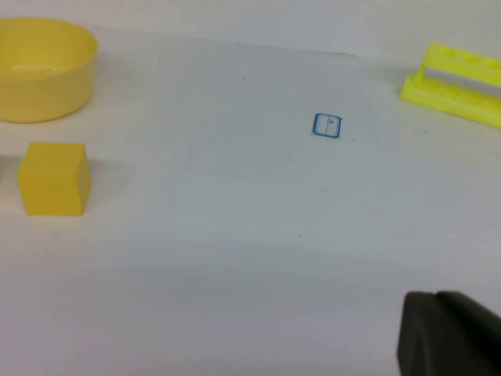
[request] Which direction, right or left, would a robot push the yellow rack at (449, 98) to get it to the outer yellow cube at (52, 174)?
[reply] left
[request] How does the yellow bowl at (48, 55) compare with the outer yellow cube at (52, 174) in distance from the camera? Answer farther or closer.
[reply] farther
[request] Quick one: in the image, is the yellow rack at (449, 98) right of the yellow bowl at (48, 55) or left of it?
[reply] right
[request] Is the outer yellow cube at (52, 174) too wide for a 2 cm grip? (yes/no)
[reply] yes
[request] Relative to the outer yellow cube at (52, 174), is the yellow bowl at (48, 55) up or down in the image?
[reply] up
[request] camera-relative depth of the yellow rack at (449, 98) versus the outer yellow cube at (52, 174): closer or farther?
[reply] farther
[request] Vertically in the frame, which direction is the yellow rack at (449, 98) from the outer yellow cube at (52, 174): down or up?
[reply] up
